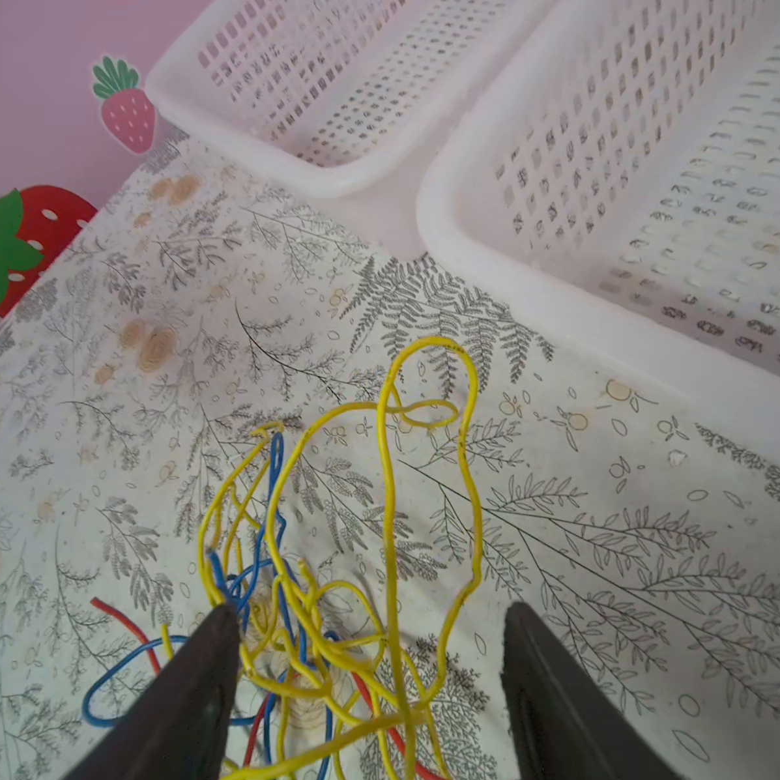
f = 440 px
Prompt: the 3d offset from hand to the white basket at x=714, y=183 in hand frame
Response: Right: 18.3 centimetres, then up: 7.1 centimetres, then forward: 18.5 centimetres

